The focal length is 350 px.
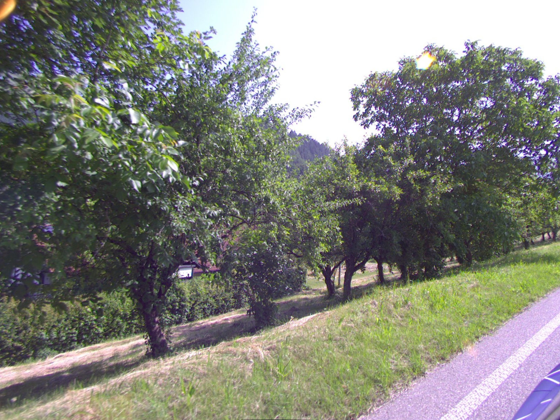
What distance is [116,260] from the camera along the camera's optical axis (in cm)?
595

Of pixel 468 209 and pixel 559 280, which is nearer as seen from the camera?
pixel 559 280

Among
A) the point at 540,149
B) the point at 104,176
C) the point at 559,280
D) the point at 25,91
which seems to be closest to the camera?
the point at 25,91

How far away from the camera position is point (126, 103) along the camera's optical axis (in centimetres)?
333

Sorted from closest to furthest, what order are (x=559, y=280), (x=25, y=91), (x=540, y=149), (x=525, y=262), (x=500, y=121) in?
(x=25, y=91)
(x=559, y=280)
(x=525, y=262)
(x=500, y=121)
(x=540, y=149)

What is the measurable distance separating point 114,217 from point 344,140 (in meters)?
7.30

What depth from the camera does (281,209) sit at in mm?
6376

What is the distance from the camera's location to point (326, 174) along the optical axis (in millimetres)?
9377

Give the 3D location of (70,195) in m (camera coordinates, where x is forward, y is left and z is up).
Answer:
(4.17, 2.53, 0.17)

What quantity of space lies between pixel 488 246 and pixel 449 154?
14.4m

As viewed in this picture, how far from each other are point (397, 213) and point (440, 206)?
130 centimetres

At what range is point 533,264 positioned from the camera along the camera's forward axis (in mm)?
9472

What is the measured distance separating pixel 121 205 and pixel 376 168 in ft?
23.1

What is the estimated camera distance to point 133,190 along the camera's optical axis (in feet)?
13.6

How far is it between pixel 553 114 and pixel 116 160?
1228cm

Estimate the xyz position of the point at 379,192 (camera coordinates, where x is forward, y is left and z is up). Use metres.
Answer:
(8.49, -2.42, 0.41)

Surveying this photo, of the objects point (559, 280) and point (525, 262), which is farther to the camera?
point (525, 262)

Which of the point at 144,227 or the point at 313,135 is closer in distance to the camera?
the point at 144,227

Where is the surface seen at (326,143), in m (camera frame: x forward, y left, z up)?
(10.03, -1.34, 1.85)

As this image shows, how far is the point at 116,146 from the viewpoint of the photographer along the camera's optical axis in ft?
10.8

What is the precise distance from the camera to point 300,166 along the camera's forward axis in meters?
8.46

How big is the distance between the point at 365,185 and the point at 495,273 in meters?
3.48

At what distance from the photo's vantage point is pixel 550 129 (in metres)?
10.5
